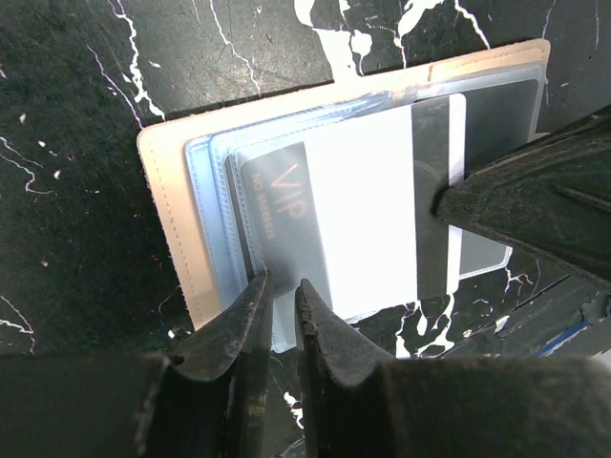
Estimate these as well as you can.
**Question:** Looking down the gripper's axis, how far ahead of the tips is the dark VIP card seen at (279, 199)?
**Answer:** 1.4 cm.

